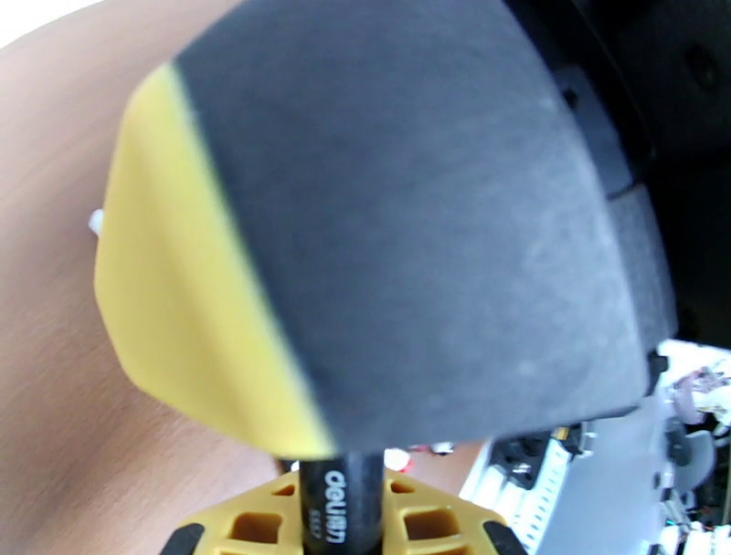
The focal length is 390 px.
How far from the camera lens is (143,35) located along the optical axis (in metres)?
0.319

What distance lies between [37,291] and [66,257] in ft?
0.105

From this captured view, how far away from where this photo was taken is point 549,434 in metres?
0.322

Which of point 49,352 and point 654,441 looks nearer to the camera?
point 49,352

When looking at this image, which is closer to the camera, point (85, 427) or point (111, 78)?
point (85, 427)

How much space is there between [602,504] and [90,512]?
51.5 cm

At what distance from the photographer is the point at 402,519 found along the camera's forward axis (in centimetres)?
6.8

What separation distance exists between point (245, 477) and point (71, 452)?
112mm

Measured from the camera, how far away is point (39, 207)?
208mm

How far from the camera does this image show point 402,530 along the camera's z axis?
6.3 centimetres

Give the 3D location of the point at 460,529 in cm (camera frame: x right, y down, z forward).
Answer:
(2.2, 4.6, 6.0)

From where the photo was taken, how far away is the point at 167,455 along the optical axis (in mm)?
194

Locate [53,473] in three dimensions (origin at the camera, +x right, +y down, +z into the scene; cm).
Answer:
(-17.5, 10.9, 15.3)

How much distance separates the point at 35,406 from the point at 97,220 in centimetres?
13.3

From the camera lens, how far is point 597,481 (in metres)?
0.340

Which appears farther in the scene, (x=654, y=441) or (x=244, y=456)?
(x=654, y=441)

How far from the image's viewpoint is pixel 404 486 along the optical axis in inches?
3.06
